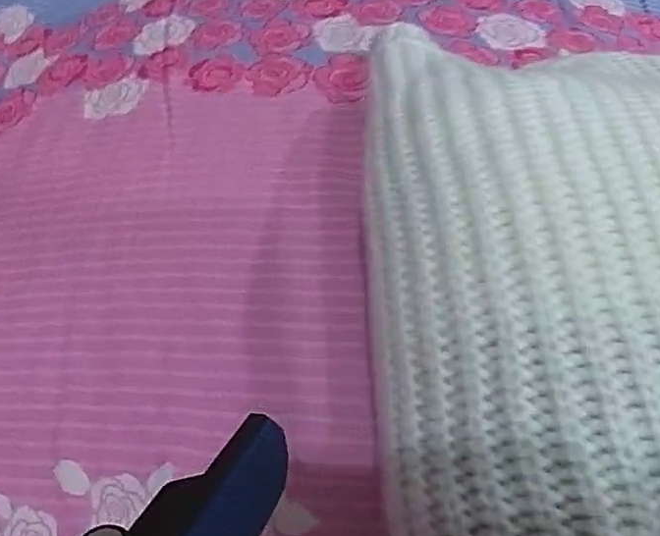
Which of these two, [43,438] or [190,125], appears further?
[190,125]

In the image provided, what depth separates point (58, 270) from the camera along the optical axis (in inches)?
8.85

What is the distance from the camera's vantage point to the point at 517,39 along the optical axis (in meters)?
0.288

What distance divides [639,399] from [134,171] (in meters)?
0.216

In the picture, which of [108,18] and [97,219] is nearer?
[97,219]

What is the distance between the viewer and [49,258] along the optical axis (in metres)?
0.229

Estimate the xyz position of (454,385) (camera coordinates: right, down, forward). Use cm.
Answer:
(2.7, 2.6, 13.1)

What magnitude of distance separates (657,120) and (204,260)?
16.2 centimetres

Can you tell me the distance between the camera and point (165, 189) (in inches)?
9.63

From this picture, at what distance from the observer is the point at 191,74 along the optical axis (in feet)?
0.951

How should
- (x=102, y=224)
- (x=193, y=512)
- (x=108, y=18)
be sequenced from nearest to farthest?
(x=193, y=512), (x=102, y=224), (x=108, y=18)

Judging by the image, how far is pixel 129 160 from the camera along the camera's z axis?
25.7 cm

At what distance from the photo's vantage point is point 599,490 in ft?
0.349

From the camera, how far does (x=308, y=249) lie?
219 millimetres

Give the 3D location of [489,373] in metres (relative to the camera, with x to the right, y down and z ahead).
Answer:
(0.034, 0.023, 0.128)

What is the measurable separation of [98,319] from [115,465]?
5.5cm

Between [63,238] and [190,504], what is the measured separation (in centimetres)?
17.5

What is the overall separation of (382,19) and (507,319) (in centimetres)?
22.5

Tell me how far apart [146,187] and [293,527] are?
0.489ft

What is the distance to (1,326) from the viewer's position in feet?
0.694

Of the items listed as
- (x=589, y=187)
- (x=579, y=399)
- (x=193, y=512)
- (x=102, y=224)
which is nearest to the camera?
(x=193, y=512)

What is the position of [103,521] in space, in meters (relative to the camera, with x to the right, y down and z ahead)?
(-0.074, 0.075, 0.166)
